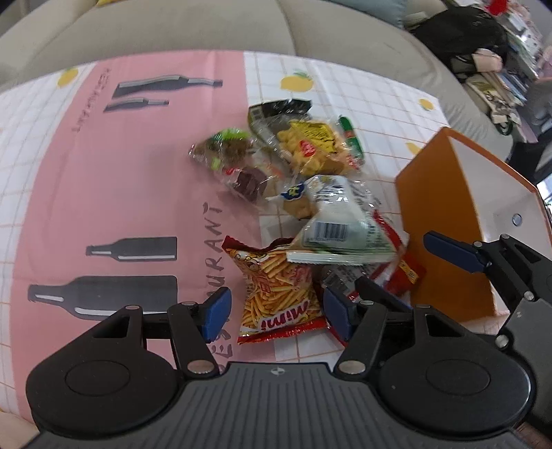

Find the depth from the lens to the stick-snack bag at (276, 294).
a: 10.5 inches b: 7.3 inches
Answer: b
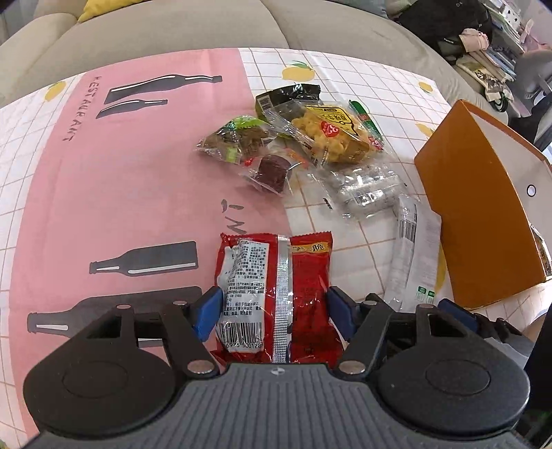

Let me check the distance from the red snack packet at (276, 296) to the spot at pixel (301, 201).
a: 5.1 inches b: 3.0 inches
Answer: a
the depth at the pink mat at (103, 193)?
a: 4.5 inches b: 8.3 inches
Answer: b
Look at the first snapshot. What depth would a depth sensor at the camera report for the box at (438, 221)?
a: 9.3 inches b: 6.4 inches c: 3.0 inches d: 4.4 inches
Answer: a
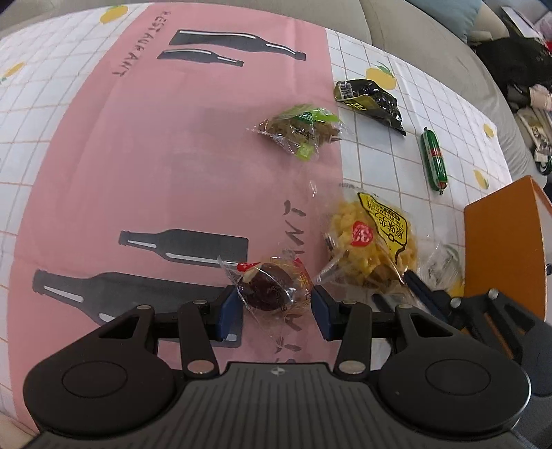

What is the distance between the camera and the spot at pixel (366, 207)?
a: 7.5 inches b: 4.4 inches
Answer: a
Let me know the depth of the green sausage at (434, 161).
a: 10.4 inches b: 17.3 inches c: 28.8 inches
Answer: a
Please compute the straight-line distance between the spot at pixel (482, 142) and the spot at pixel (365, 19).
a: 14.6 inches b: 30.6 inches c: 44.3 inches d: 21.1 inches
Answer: a
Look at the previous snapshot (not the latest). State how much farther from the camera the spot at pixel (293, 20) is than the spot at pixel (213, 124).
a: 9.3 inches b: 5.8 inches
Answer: a
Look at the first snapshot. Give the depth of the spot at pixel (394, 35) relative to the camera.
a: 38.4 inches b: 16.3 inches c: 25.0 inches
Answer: c
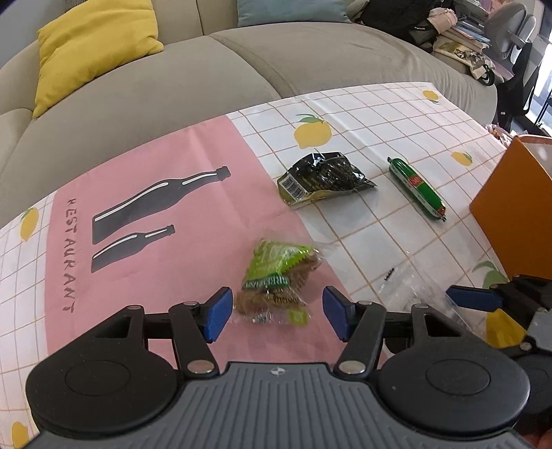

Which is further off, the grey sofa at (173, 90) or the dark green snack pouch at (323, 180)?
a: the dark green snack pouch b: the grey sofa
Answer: b
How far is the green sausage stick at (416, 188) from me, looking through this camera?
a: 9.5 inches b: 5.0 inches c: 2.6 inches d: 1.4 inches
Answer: a
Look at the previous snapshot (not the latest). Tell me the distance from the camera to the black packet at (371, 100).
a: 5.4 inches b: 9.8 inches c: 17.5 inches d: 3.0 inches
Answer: b
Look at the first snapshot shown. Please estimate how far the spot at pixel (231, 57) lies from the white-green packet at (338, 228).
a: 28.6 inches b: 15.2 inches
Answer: b
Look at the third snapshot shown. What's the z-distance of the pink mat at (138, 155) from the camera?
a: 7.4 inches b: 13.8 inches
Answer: a
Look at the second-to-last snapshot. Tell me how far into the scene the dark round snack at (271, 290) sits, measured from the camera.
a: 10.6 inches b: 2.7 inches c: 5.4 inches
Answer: c
